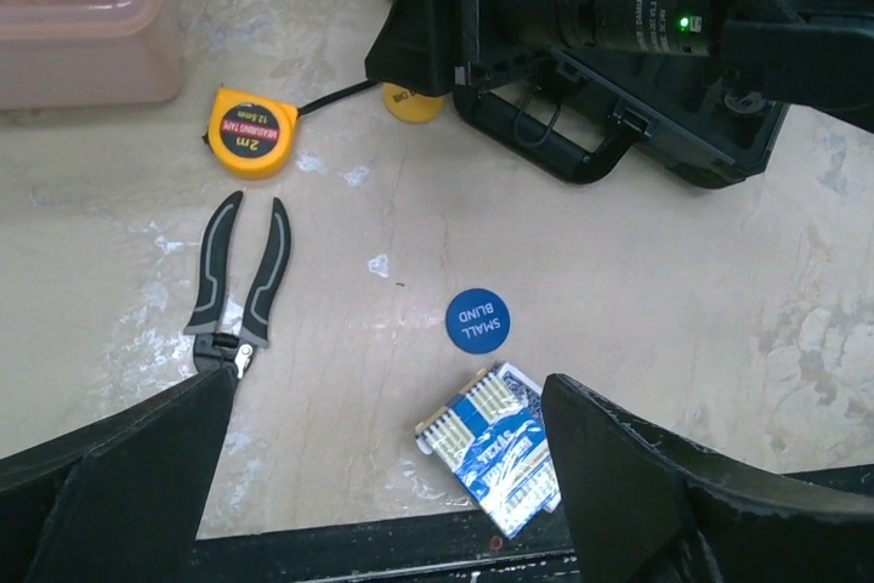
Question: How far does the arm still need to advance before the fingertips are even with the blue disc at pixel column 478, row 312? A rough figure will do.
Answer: Estimated 0.17 m.

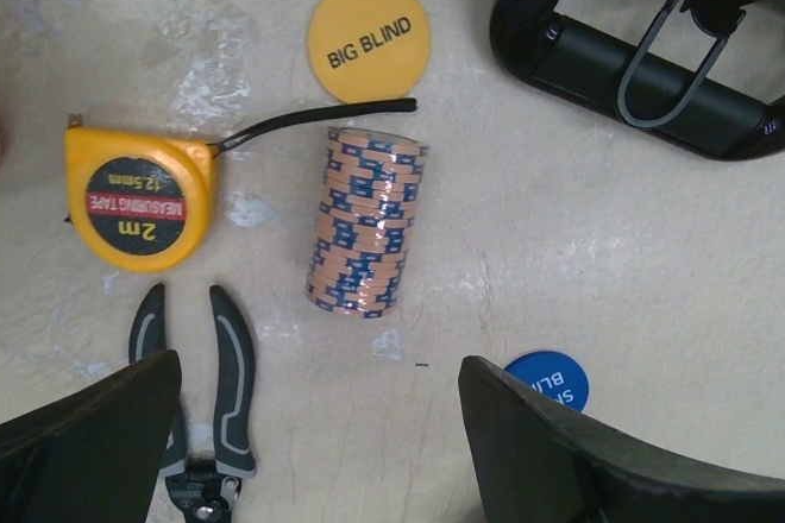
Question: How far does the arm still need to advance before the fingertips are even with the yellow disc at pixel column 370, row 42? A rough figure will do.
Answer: Estimated 0.12 m.

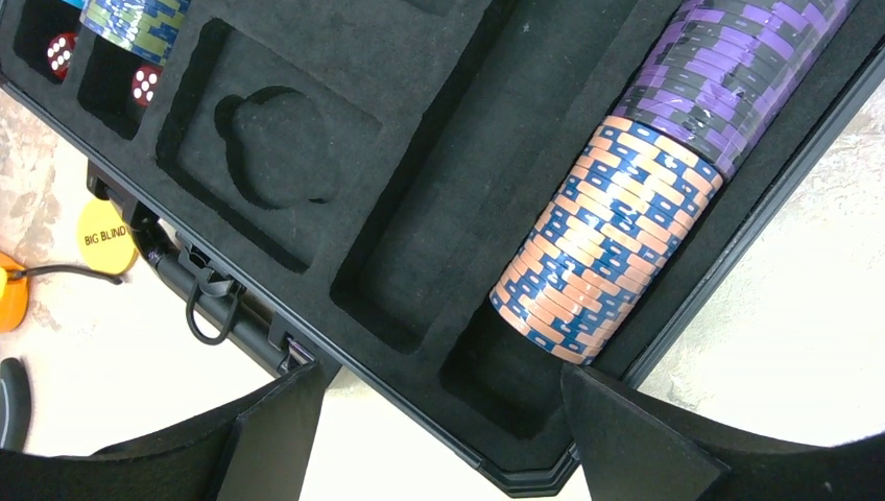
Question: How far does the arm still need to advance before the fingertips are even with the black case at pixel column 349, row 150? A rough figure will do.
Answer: Estimated 0.08 m.

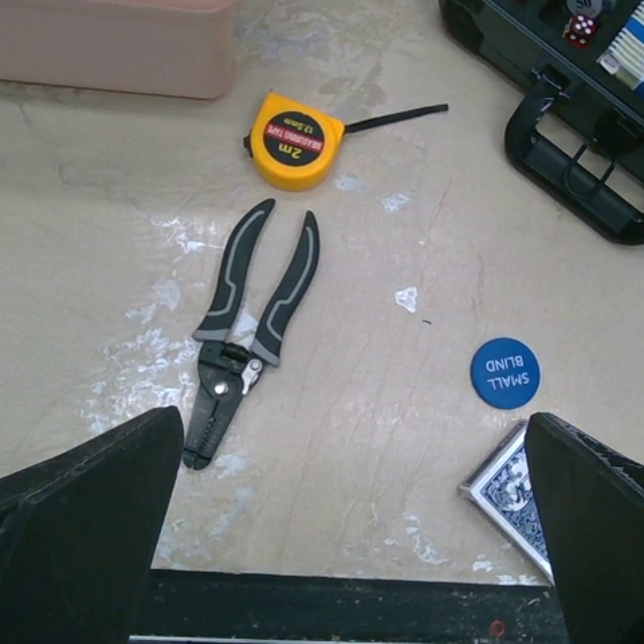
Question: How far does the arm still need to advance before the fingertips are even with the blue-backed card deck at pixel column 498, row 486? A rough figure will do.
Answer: Estimated 0.09 m.

